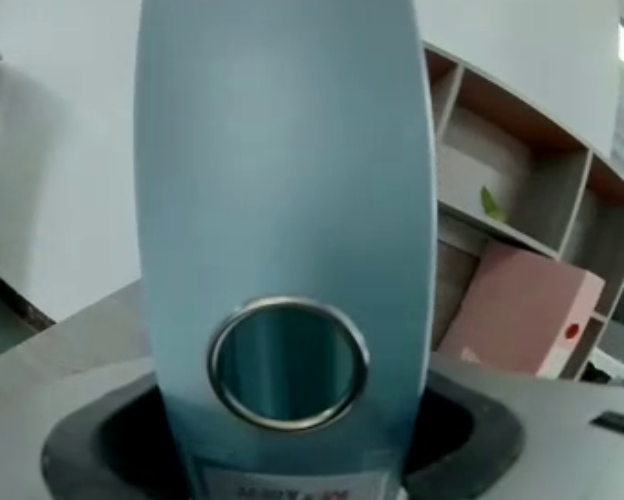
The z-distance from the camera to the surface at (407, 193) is 2.6 inches.
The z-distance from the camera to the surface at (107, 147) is 19.8 inches.
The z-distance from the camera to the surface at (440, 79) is 16.4 inches.
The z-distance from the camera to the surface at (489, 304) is 20.0 inches.
